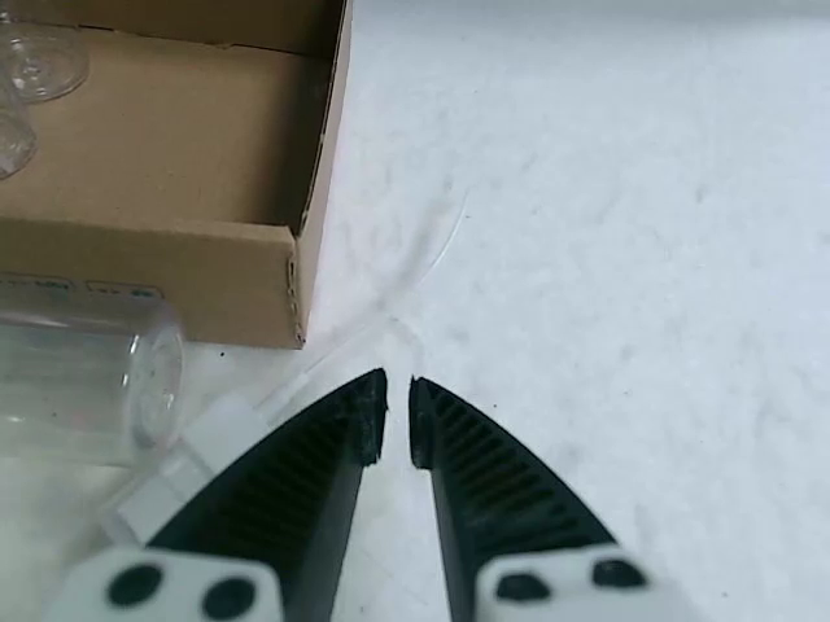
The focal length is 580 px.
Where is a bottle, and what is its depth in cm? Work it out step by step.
Position in the image: (77, 389)
Edge pixels: (82, 462), (94, 291)
Apparent size = sqrt((94 - 82)^2 + (462 - 291)^2) = 171 px
Actual size ≈ 4.2 cm
Distance = focal length * actual size / apparent size = 580 * 4.2 / 171 = 14.2 cm
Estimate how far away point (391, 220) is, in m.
0.22
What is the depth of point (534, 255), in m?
0.22
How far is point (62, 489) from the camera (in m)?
0.15
